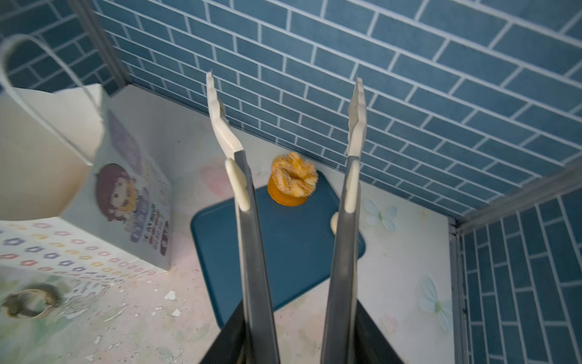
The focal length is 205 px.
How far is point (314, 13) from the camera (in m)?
0.389
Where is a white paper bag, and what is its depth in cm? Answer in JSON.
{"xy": [104, 195], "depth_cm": 27.5}
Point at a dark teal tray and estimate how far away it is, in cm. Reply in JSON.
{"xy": [290, 252], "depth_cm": 50.2}
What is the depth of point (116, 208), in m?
0.297
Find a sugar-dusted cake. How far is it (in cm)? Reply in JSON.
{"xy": [293, 180], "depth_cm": 50.4}
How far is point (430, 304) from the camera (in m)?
0.510
